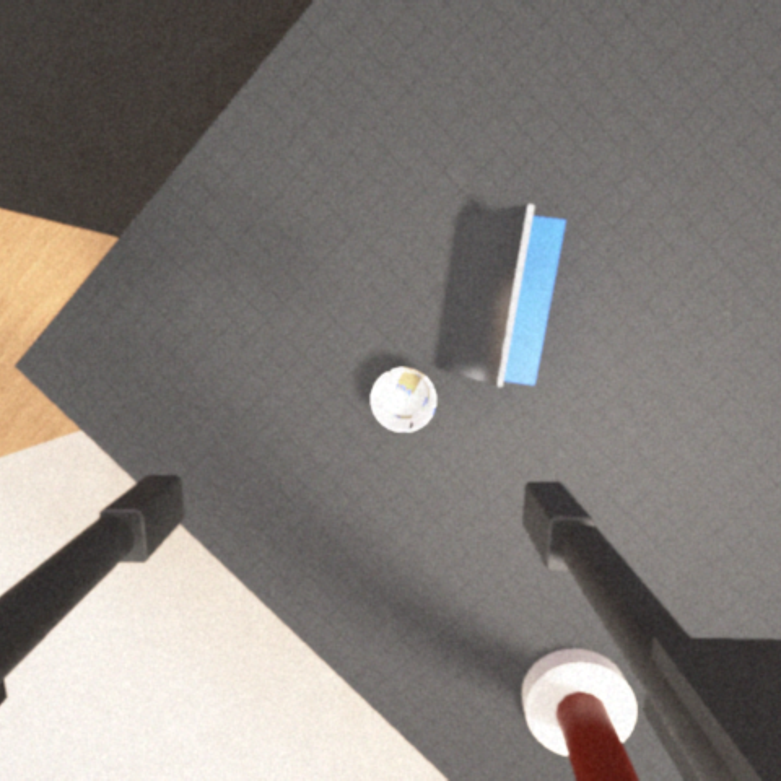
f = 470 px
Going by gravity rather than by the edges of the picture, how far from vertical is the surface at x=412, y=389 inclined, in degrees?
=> 90
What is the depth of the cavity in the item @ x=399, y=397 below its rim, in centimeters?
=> 2.9
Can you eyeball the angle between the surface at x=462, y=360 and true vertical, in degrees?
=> 34
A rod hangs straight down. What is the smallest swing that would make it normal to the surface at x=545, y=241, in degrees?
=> 0
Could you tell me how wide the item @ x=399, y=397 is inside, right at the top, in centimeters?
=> 4.5
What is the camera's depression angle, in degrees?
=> 80
